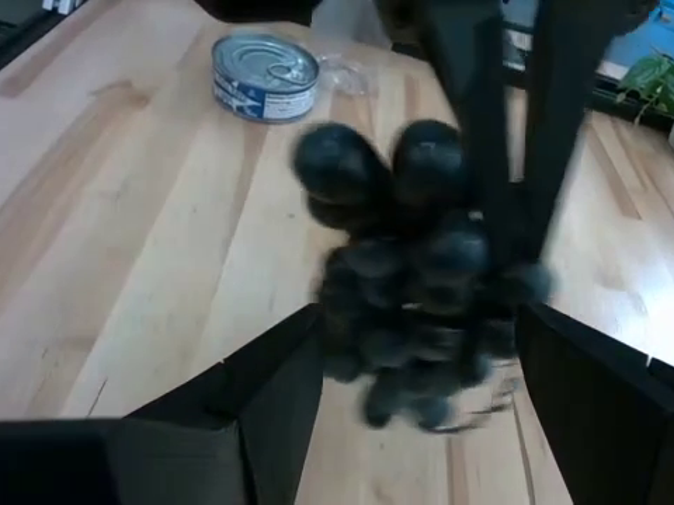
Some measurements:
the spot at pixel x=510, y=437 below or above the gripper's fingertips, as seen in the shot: Below.
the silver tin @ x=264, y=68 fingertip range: 13 inches.
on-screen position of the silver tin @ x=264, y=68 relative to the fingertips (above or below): Above.
